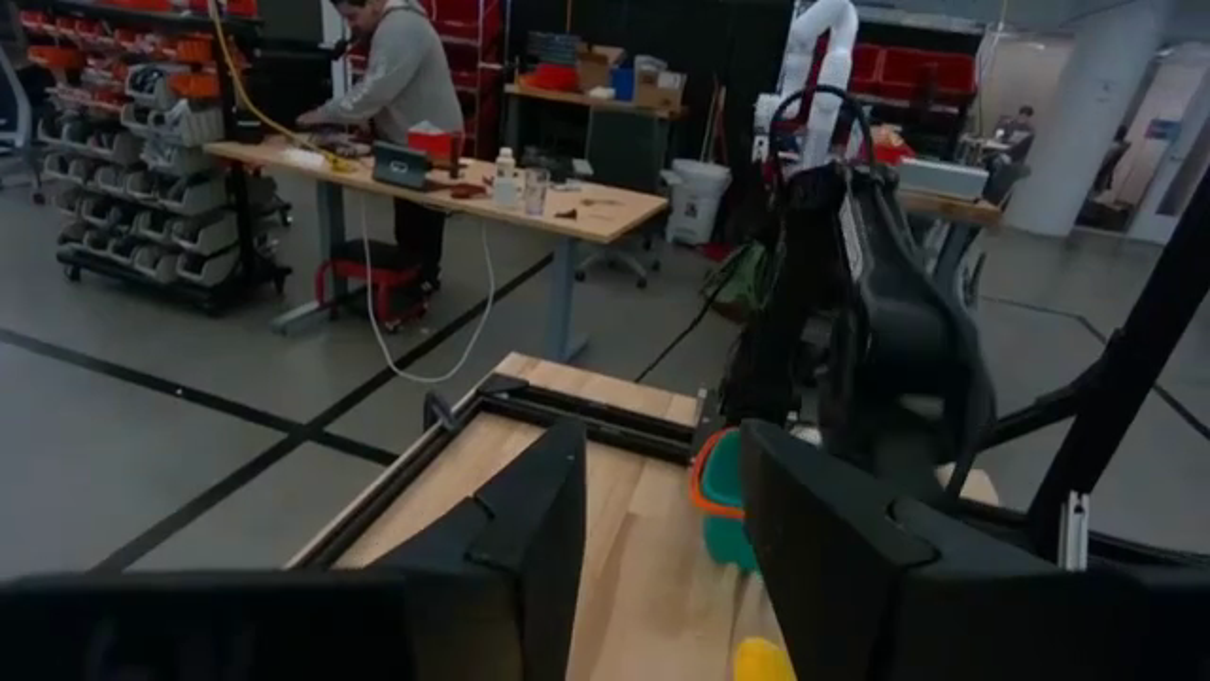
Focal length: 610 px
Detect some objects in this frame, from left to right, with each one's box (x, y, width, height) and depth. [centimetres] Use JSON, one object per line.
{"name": "red step stool", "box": [314, 240, 113, 91], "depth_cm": 290.2}
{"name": "red box", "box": [406, 132, 57, 34], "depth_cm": 256.1}
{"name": "clear plastic bottle", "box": [493, 148, 27, 60], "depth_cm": 220.1}
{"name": "cardboard box", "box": [577, 44, 47, 49], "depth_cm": 466.9}
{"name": "black office chair", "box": [577, 108, 98, 180], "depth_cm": 428.0}
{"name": "cardboard box", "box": [633, 70, 53, 40], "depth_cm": 440.4}
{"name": "white trash bin", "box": [667, 159, 65, 87], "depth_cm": 472.1}
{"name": "red box", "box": [881, 47, 95, 53], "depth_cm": 382.4}
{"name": "black office chair", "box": [1093, 140, 38, 55], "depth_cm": 538.9}

